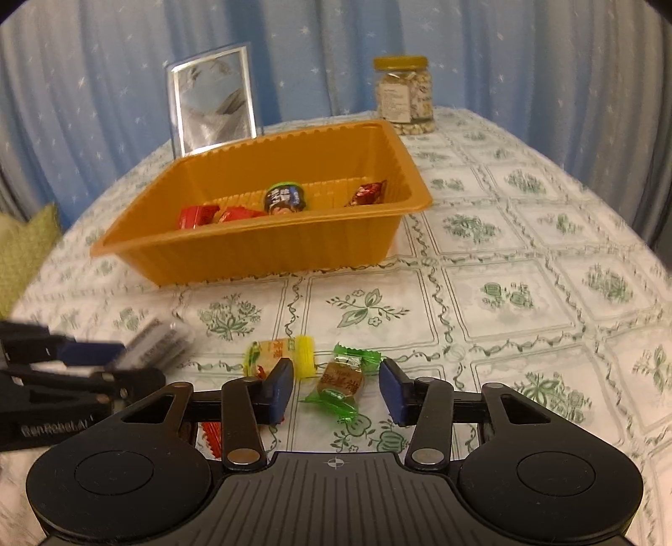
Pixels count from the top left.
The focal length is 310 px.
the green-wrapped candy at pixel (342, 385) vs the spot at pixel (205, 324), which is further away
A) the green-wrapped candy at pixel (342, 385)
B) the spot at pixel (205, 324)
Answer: B
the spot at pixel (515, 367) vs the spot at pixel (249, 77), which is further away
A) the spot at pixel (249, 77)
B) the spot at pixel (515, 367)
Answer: A
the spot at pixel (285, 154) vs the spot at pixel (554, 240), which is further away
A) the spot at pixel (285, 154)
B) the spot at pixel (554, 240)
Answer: A
